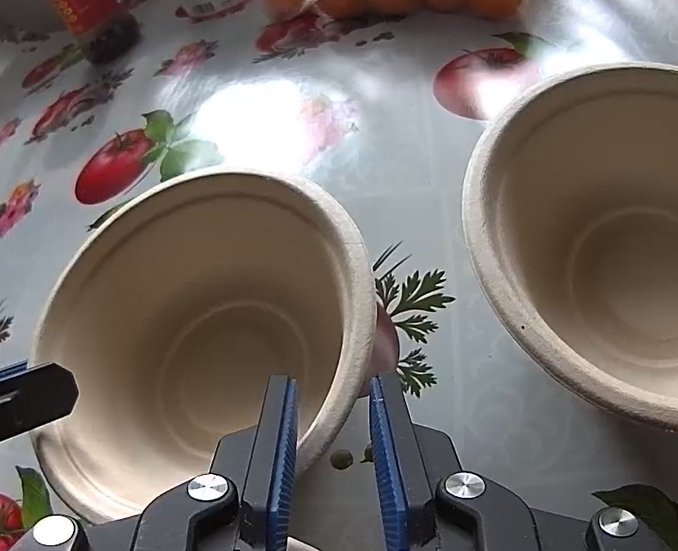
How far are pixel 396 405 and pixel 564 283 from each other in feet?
0.299

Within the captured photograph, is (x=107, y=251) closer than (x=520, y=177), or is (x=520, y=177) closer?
(x=520, y=177)

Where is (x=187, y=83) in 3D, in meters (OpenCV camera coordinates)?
(-0.112, -0.141, 0.342)

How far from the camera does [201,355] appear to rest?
19.7cm

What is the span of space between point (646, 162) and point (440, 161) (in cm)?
9.4

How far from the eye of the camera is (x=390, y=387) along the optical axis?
114mm

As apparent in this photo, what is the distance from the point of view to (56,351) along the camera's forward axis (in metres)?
0.169

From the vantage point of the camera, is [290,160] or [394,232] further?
[290,160]

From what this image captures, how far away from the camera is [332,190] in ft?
0.766

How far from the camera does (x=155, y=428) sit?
180 mm

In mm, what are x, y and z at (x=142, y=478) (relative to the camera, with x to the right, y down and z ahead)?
(-67, 71, 155)

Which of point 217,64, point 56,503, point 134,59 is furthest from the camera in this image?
point 134,59

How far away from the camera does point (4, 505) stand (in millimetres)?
188

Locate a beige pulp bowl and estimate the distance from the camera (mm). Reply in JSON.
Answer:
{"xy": [205, 342], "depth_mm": 199}

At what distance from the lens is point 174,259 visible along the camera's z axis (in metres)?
0.196

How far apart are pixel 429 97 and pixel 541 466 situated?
0.623 feet

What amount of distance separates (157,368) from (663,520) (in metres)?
0.193

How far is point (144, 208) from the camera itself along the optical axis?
0.187m
